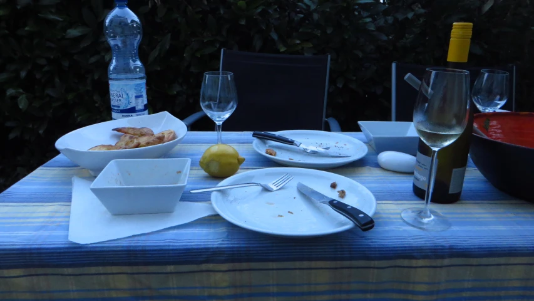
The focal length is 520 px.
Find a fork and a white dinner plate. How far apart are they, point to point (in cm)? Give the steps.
Fork: at (265, 186), depth ≈ 89.2 cm
White dinner plate: at (289, 202), depth ≈ 84.7 cm
Offset across the image ≈ 4.6 cm
Depth offset = 89.2 - 84.7 = 4.5 cm
Straight-line distance = √(offset across the image² + depth offset²) = √(4.6² + 4.5²) = 6.4 cm
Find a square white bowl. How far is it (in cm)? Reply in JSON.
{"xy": [109, 137], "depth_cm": 112.3}
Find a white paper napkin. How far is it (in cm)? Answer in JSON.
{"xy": [121, 226], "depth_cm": 77.2}
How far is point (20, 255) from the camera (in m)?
0.721
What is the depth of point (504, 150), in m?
0.837
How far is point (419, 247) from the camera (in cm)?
74.0
